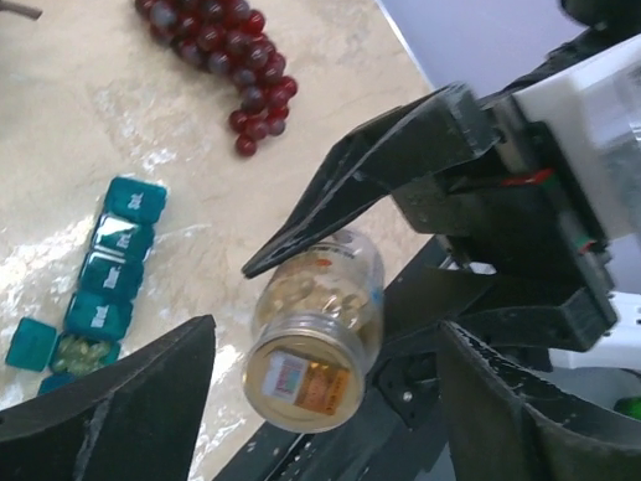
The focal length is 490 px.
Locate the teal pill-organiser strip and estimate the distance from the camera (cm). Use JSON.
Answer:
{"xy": [104, 272], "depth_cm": 34.0}

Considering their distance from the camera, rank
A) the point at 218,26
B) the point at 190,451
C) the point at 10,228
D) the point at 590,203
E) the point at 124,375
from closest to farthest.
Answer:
the point at 124,375 < the point at 190,451 < the point at 590,203 < the point at 10,228 < the point at 218,26

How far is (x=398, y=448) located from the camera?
0.46 metres

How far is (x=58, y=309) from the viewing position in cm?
34.0

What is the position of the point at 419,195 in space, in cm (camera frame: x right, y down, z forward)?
(4.3, -2.0, 20.8)

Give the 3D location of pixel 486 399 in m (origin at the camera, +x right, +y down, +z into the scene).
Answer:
(0.033, 0.031, 0.092)

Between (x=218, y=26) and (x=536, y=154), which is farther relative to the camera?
(x=218, y=26)

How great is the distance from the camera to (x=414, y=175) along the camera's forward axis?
0.16 metres

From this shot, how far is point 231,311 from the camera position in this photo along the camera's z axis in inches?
16.05

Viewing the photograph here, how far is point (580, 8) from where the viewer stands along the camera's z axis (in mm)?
175

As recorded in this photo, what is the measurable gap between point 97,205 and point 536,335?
0.32m

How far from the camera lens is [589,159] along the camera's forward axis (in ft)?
0.46

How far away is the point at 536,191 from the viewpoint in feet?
0.49

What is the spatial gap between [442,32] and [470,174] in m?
0.53

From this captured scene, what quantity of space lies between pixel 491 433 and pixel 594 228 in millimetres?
96

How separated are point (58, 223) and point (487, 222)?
0.997ft

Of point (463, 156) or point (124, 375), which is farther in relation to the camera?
point (463, 156)

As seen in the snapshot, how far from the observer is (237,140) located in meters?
0.44
